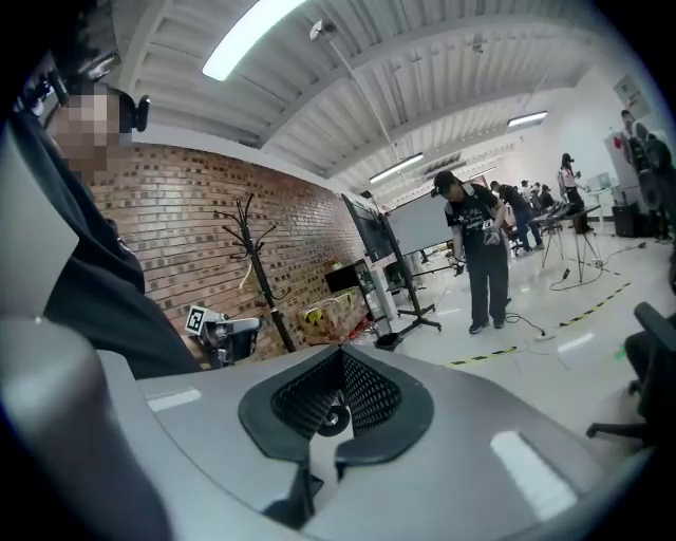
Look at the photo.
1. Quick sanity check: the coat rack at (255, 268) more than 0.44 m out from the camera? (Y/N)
Y.
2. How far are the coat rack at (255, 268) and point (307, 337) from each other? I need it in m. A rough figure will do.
0.8
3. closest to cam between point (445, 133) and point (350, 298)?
point (350, 298)
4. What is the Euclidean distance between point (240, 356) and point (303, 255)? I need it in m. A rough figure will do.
1.4
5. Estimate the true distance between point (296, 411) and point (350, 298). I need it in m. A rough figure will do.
1.4
